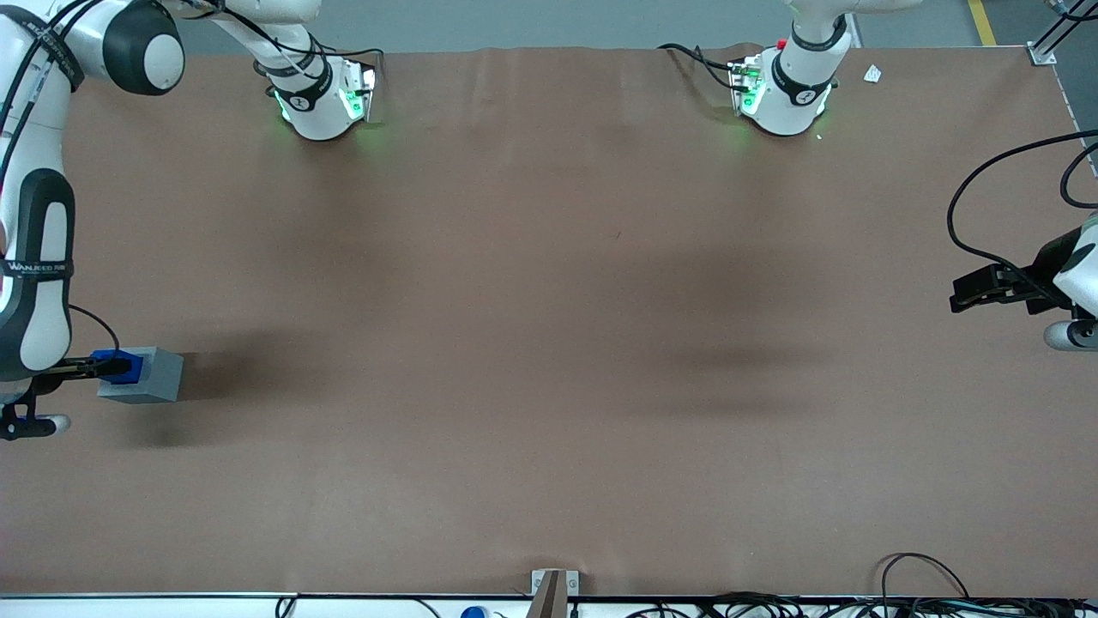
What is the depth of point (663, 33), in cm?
244.5
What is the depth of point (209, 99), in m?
1.346
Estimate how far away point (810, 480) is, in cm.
101.4
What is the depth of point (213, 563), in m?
0.985
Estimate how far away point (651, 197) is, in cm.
123.0
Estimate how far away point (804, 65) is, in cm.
110.6
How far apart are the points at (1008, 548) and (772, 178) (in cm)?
80.4
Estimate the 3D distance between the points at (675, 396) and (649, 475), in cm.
15.4
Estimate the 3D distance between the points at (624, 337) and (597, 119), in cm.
52.0
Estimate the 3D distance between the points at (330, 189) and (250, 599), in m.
0.815
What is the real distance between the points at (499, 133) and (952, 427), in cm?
108.3
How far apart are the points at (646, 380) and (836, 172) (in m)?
0.645
